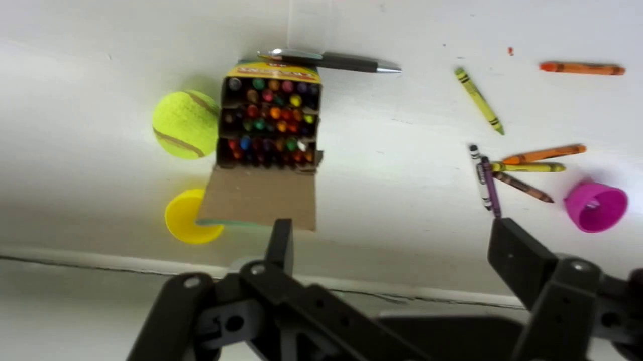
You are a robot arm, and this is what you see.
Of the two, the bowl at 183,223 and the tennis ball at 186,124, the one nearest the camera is the tennis ball.
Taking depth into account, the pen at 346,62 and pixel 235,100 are 0.127 m apart.
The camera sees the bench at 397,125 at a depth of 0.379 m.
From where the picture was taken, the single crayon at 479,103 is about 0.370 m away.
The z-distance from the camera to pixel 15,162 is 0.375 m.
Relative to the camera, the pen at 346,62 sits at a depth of 0.344 m.
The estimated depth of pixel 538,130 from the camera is 0.392 m.
